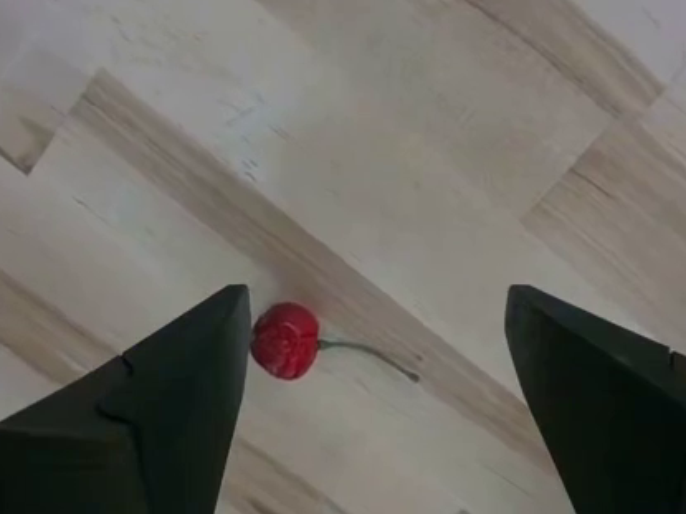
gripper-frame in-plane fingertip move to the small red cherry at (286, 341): Left 3 centimetres, then down 4 centimetres.
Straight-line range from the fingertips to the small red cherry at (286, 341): 6 centimetres.
